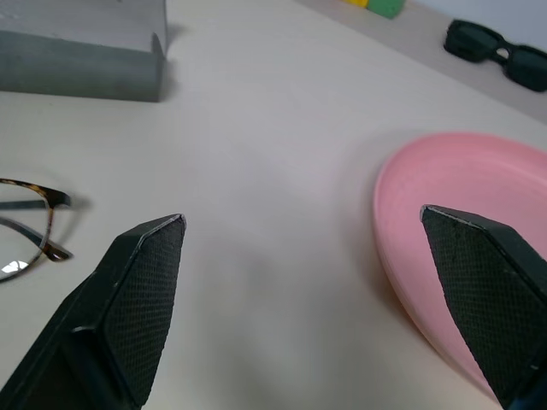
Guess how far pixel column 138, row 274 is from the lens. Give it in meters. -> 0.069 metres
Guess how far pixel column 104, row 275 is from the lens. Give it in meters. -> 0.064 metres
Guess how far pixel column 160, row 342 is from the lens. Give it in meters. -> 0.080 metres
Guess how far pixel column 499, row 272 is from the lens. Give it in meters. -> 0.069 metres
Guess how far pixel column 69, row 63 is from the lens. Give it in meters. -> 0.222 metres
